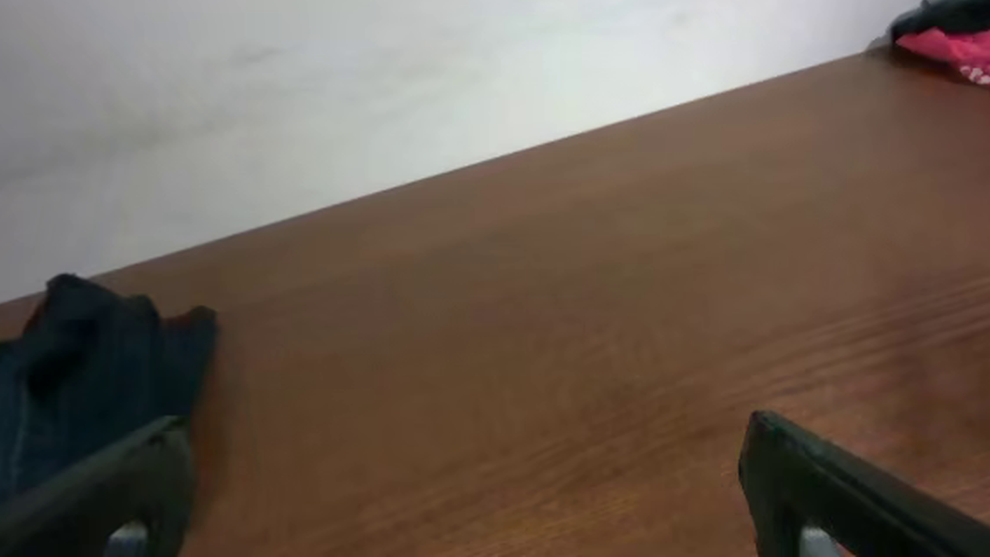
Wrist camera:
Query: What's the remaining forward stroke to the dark navy garment at pixel (25, 400)?
Result: 138 mm from the fingertips.
Query: In the left-right direction, how far is the dark navy garment at pixel (25, 400) from the fingers?
Result: For the dark navy garment at pixel (25, 400): 215 mm to the left.
